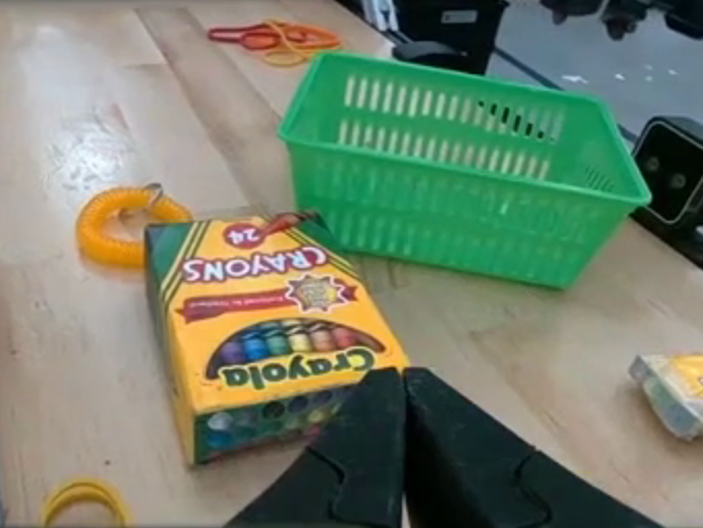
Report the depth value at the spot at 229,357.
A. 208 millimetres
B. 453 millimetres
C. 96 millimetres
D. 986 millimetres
A
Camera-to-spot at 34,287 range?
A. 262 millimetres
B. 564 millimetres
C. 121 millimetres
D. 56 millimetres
A
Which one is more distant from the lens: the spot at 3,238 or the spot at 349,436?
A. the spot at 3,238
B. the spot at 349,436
A
